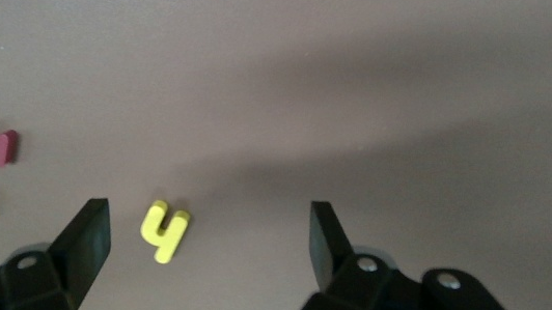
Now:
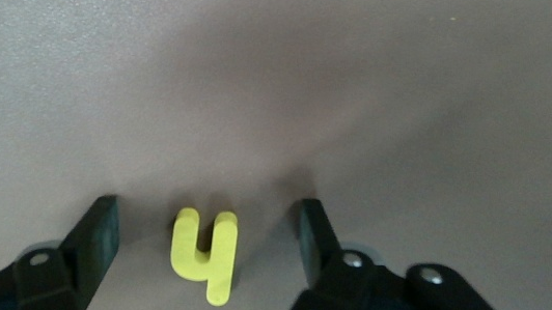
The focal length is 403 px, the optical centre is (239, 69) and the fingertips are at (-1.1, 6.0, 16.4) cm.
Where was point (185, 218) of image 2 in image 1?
[157, 207]
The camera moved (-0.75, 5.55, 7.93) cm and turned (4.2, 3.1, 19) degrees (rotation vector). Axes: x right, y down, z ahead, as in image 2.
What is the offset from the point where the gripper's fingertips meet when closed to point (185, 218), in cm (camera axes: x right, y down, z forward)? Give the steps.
Match in image 1: (157, 207)
Lens distortion: small
Corrected for the turn = (157, 207) rotated by (-4.2, -3.1, -19) degrees = (188, 266)
Disparity in y = 266 - 218 = 48 px
Pixels from centre = 266 - 69 = 197 px
Depth = (focal length * move down - pixels from centre * move ahead) / disparity = (403 * 5.55 - 197 * 7.93) / 48 = (2236.65 - 1562.21) / 48 = 674.44 / 48 = 14.1 cm
Right of the camera = (x - centre x) * depth / focal length = (185 - 239) * 14.1 / 403 = -1.9 cm
Down from the camera = (y - centre y) * depth / focal length = (218 - 69) * 14.1 / 403 = 5.2 cm
From the fingertips = (right, down, depth) - fingertips = (-1.9, 5.2, 14.1) - (-1.1, 6.0, 16.4) = (-0.8, -0.8, -2.3) cm
Between the fingers? yes
